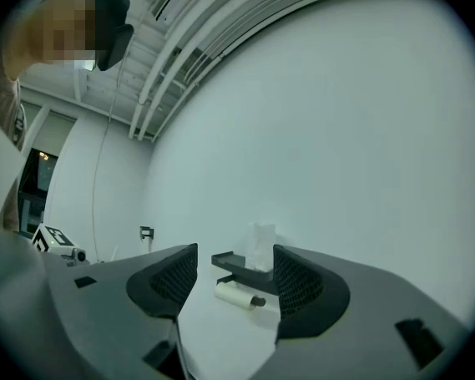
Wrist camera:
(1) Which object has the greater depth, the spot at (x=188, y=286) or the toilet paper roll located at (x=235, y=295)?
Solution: The toilet paper roll located at (x=235, y=295), it's more distant.
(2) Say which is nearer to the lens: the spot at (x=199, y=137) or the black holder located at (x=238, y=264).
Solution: Looks like the black holder located at (x=238, y=264).
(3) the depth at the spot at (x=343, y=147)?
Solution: 9.4 inches from the camera.
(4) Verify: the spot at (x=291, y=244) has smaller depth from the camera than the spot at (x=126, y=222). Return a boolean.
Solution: true
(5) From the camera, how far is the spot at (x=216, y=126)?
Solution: 24.4 inches from the camera.
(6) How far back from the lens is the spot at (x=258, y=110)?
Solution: The camera is 17.5 inches from the spot at (x=258, y=110).
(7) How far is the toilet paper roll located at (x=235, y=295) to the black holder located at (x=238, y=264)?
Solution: Roughly 2.9 inches.
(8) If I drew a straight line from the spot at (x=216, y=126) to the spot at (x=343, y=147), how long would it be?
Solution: approx 22.7 inches
